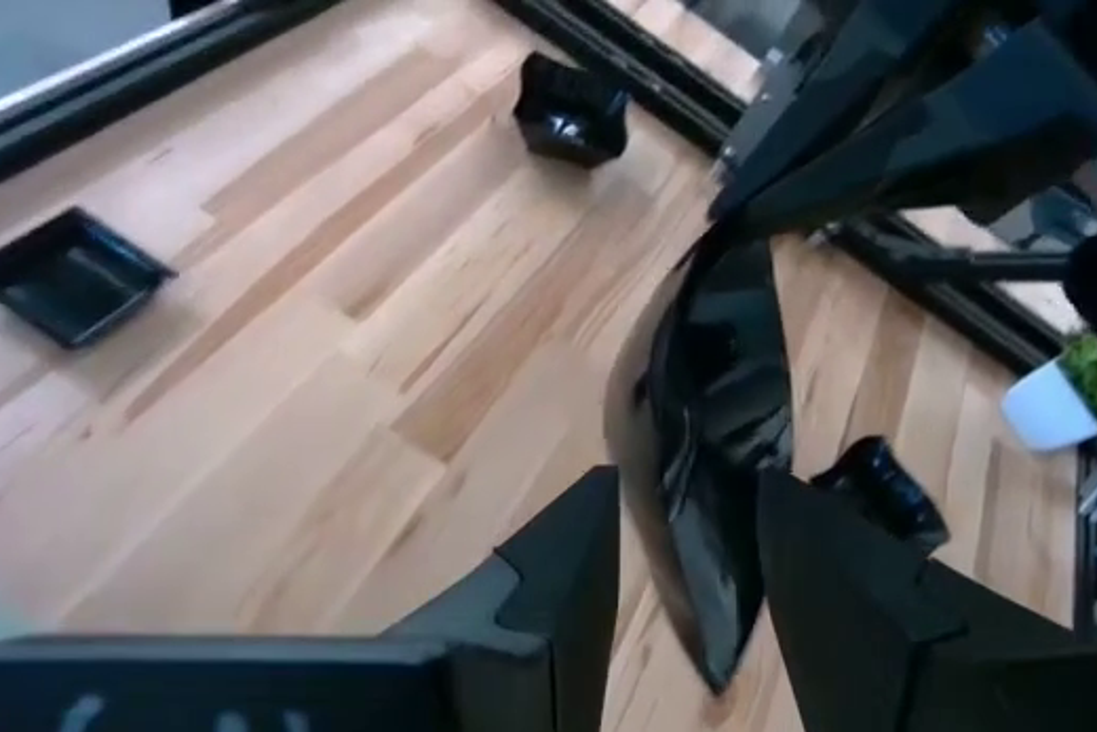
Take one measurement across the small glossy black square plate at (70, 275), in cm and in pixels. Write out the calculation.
Actual span ≈ 6.2 cm
Edge pixels: (31, 325), (100, 224)
Apparent span = sqrt((100 - 31)^2 + (325 - 224)^2) = 122 px
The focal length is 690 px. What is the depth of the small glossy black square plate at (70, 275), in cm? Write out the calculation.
Depth = focal length * actual span / apparent span = 690 * 6.2 / 122 = 35.1 cm
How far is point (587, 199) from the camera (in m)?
0.521
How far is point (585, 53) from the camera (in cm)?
59.1
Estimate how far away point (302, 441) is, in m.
0.355
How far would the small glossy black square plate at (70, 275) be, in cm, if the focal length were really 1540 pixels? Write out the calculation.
Depth = focal length * actual span / apparent span = 1540 * 6.2 / 122 = 78.3 cm
